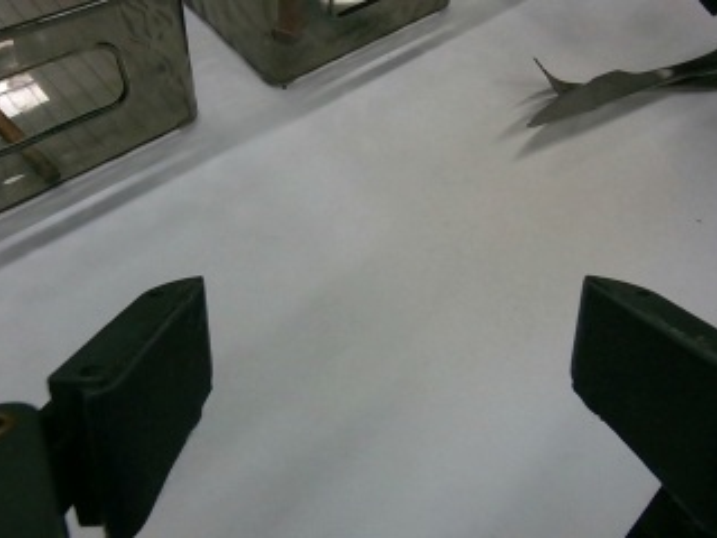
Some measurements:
(1) Compute the depth of the spot at pixel x=576, y=189 in camera coordinates.
Solution: Along the camera's viewing axis, the spot at pixel x=576, y=189 is 269 millimeters out.
(2) Quick one: the spot at pixel x=283, y=84 nearer the lens than the spot at pixel x=209, y=451? Yes or no?
Solution: No
(3) In terms of distance to the camera, which is greater: the spot at pixel x=364, y=28 or the spot at pixel x=431, y=377?
Solution: Between the spot at pixel x=364, y=28 and the spot at pixel x=431, y=377, the greater distance from the camera belongs to the spot at pixel x=364, y=28.
(4) Please report the distance between the lens and the spot at pixel x=366, y=391.
Solution: The spot at pixel x=366, y=391 has a depth from the camera of 198 millimeters.
(5) How far away does the spot at pixel x=229, y=220 sit from the point where this was shot?
Solution: The z-distance from the camera to the spot at pixel x=229, y=220 is 224 millimeters.
